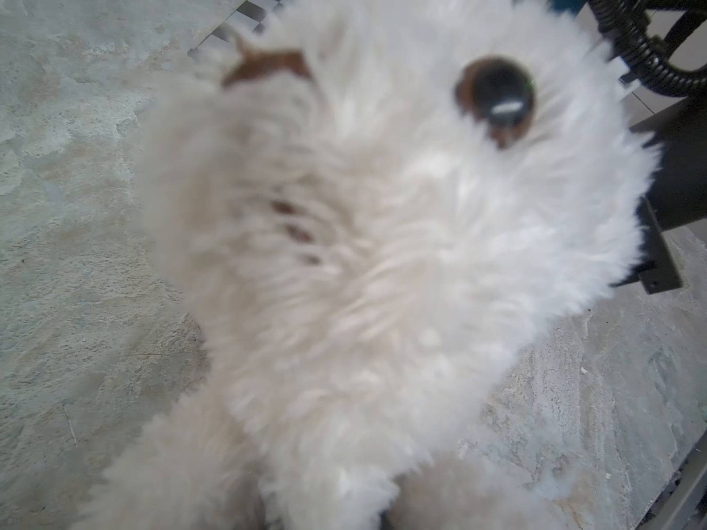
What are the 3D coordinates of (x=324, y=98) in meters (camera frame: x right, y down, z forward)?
(-0.005, -0.027, 0.052)

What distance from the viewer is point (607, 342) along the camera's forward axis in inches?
13.38

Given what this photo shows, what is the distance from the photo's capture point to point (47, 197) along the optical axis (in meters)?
0.203

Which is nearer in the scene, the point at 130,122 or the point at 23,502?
the point at 23,502

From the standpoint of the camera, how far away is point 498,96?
6.1 centimetres

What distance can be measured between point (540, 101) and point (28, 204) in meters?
0.304

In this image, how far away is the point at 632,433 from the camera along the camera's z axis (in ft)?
0.966

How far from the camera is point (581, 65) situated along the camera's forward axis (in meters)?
0.071

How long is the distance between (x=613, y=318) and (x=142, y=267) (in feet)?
1.563

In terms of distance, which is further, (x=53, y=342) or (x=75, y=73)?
(x=75, y=73)

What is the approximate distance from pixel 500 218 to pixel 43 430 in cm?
24.0

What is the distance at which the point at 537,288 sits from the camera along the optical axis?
6.5cm

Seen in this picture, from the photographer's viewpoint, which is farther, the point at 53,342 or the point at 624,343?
the point at 624,343

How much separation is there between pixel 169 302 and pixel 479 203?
0.215 meters

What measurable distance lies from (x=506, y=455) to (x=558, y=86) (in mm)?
257

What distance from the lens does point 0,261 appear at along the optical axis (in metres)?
0.175

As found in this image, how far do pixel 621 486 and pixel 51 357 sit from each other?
441 millimetres

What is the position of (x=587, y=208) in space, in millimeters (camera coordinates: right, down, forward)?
(50, -11, 70)

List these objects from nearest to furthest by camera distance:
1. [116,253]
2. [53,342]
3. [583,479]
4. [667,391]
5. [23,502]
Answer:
[23,502], [53,342], [116,253], [583,479], [667,391]

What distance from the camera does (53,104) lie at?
0.788 ft

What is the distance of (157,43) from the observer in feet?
1.037

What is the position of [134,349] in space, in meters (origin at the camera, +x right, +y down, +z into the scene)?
(-0.144, 0.052, 0.180)

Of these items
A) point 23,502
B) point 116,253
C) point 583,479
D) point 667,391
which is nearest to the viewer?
point 23,502
